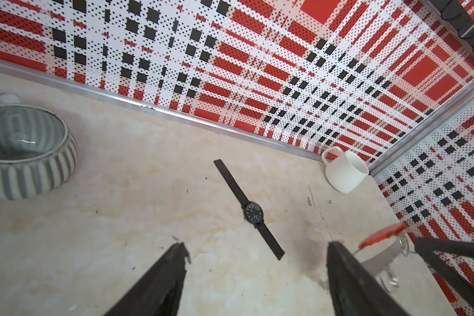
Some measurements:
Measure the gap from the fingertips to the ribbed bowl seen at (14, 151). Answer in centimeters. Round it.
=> 35
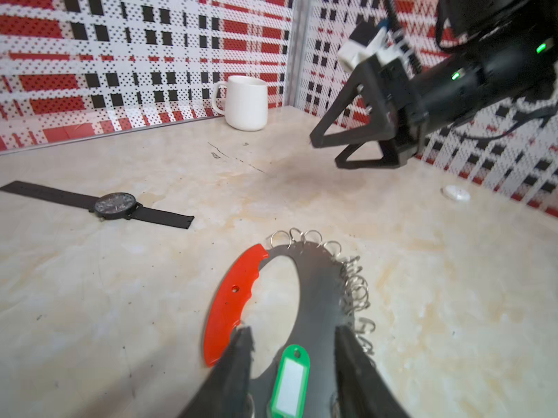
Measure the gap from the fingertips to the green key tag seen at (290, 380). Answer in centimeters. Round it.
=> 10
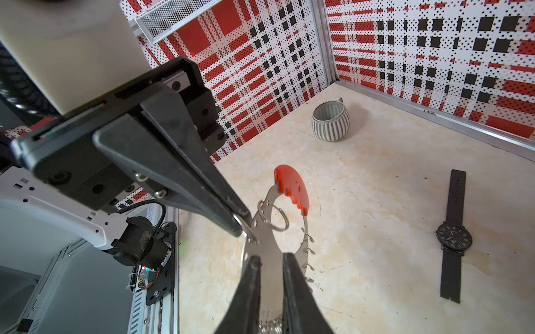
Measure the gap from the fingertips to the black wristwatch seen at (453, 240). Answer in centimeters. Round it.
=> 35
